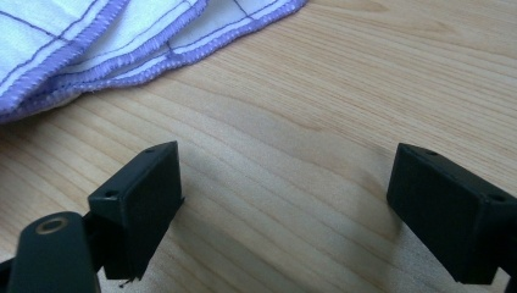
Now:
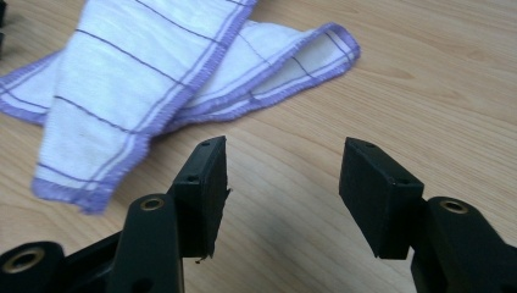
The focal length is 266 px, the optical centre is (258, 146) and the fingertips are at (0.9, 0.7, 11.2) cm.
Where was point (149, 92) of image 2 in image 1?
[7, 52]
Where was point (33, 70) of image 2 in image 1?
out of view
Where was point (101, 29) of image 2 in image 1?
out of view
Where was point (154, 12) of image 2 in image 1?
out of view
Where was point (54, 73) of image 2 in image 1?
out of view
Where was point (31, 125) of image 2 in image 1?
out of view
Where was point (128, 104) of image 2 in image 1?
out of view
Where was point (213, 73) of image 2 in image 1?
[115, 23]
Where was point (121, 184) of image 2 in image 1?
out of view
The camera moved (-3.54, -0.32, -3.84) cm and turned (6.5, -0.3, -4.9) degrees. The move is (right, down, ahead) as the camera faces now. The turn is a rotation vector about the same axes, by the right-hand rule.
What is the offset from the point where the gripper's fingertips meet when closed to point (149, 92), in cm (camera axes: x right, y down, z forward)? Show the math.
Match in image 1: (7, 52)
Lens distortion: small
Corrected for the turn = (7, 52) rotated by (-6.5, 0.3, 4.9) degrees = (26, 65)
Shift in x = 26 - 149 = -123 px
Pixels from centre = 26 - 258 = -232 px
Depth = (focal length · move right - pixels from centre · move ahead) / shift = (266 · (-3.54) - (-232) · (-3.84)) / (-123) = (-941.64 - 890.88) / (-123) = -1832.52 / (-123) = 14.9 cm
Right of the camera = (x - centre x) · depth / focal length = (149 - 258) · 14.9 / 266 = -6.1 cm
Down from the camera = (y - centre y) · depth / focal length = (92 - 146) · 14.9 / 266 = -3.0 cm
From the fingertips = (right, down, depth) - fingertips = (-6.1, -3.0, 14.9) - (0.9, 0.7, 11.2) = (-7.0, -3.7, 3.7) cm
If I closed now, would that point be between the fingertips? no
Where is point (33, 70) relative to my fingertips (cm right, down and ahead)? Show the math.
Match in image 1: out of view, so can't triangulate
Estimated depth ≈ 17.7 cm
Right of the camera = (x - centre x) · depth / focal length = (33 - 258) · 17.7 / 266 = -15.0 cm
Down from the camera = (y - centre y) · depth / focal length = (70 - 146) · 17.7 / 266 = -5.1 cm
From the fingertips = (right, down, depth) - fingertips = (-15.0, -5.1, 17.7) - (0.9, 0.7, 11.2) = (-15.9, -5.8, 6.5) cm
If I closed now, would that point be between the fingertips? no
